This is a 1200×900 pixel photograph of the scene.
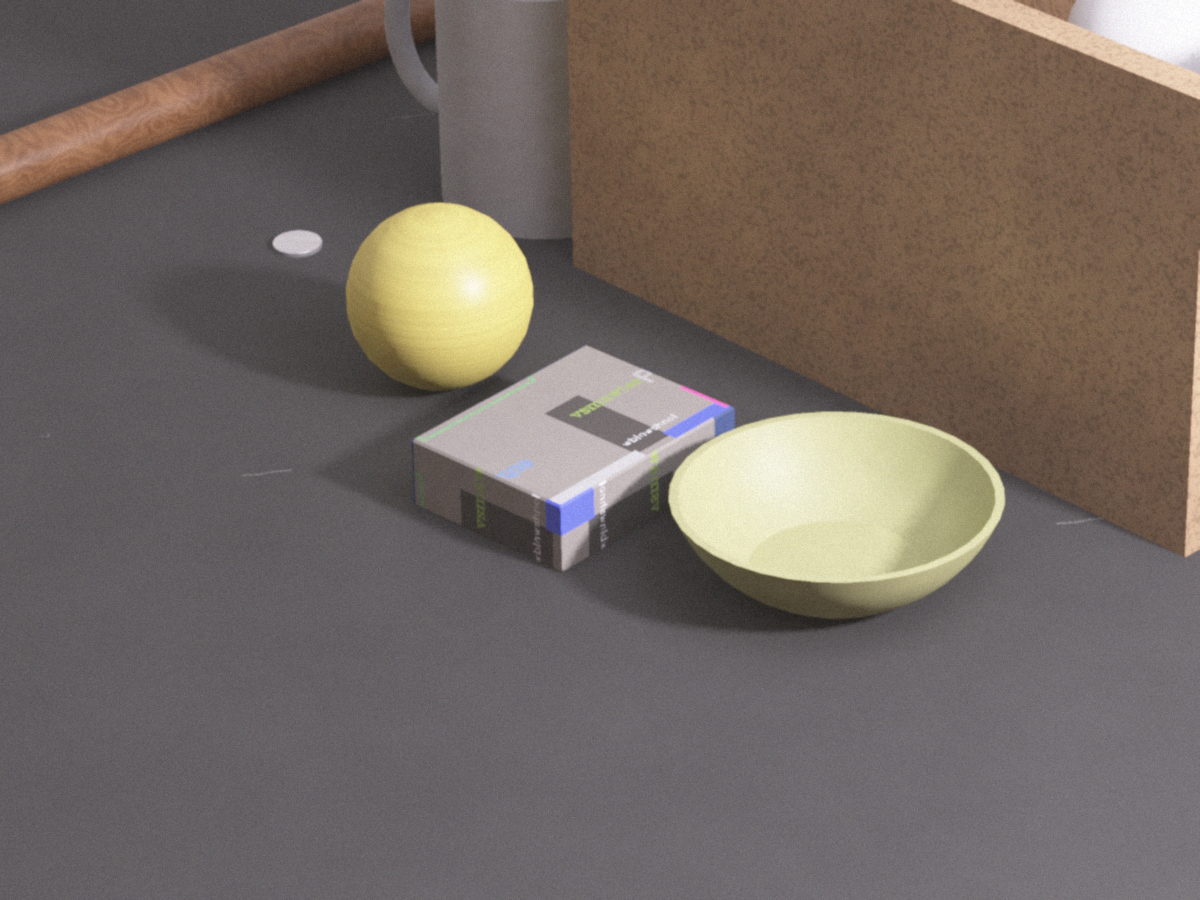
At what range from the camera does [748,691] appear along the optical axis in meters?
1.585

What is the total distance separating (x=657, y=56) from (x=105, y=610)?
11.69 inches

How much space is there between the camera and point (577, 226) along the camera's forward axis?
1831mm

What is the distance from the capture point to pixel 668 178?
1.781m

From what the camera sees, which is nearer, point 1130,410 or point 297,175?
point 1130,410

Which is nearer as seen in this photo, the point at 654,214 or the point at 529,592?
the point at 529,592

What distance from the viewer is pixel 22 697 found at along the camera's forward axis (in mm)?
1590

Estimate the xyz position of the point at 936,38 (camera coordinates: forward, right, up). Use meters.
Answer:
(1.649, 0.113, 0.138)

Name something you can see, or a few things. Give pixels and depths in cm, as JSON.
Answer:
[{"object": "coin", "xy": [297, 244], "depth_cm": 185.6}, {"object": "ball", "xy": [439, 296], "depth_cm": 171.8}]

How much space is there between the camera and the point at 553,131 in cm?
183.8

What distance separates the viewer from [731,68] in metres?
1.733

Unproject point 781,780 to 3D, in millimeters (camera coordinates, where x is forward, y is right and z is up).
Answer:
(1540, 57, -104)

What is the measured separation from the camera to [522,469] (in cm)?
165.8

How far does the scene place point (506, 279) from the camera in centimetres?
172.9

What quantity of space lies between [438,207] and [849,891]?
1.183 ft

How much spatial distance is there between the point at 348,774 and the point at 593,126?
34.6cm

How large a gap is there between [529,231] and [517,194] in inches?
0.63

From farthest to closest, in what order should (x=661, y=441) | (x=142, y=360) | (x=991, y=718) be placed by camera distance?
(x=142, y=360) > (x=661, y=441) > (x=991, y=718)
